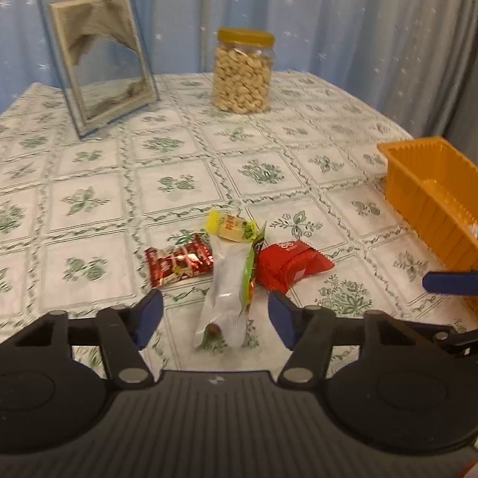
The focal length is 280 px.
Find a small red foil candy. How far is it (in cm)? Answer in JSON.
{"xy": [287, 262], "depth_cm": 20.3}
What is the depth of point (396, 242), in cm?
25.5
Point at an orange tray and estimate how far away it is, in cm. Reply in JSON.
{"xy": [454, 182], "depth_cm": 31.9}
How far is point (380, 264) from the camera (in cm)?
23.4
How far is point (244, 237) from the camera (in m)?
0.223
